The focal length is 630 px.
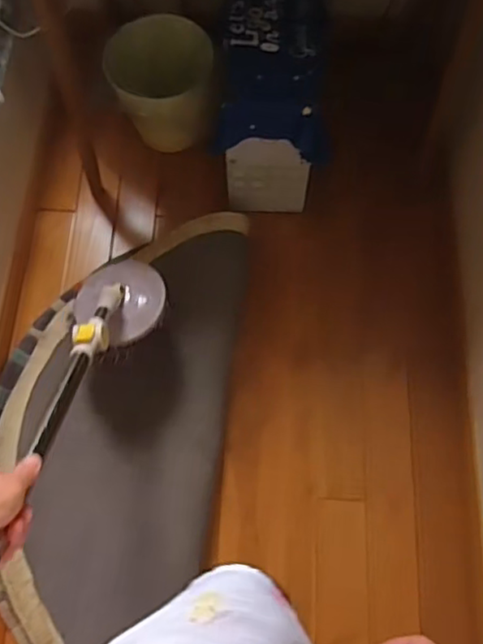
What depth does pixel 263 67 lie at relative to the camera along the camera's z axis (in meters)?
1.155

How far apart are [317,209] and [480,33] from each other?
47.1cm

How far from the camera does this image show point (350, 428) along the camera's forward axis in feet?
4.307

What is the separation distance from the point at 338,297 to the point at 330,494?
1.422 ft

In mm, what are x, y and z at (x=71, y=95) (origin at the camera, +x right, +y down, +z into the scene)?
(-407, -544, 1481)

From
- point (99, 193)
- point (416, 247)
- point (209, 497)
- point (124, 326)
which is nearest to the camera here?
point (124, 326)

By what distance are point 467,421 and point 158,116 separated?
92.3cm

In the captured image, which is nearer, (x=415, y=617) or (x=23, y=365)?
(x=415, y=617)

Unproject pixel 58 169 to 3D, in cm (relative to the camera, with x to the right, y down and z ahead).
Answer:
(-44.2, -36.9, 149.9)

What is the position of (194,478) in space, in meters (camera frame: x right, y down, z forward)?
(-0.088, 0.293, 1.190)

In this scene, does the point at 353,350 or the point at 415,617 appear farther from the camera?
the point at 353,350

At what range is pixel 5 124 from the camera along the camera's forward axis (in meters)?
1.227

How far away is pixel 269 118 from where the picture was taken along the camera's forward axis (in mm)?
1168

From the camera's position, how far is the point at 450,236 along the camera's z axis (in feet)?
4.252

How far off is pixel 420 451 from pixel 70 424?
69.9cm

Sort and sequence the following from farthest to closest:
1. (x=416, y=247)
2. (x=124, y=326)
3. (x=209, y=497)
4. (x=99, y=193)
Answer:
(x=99, y=193) → (x=416, y=247) → (x=209, y=497) → (x=124, y=326)

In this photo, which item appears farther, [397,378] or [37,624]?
[397,378]

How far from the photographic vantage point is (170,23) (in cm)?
129.9

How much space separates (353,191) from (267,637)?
1.011 metres

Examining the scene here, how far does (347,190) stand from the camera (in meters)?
1.397

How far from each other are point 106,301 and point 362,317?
638mm

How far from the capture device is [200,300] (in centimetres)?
122.7

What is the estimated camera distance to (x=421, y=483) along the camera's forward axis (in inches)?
50.31
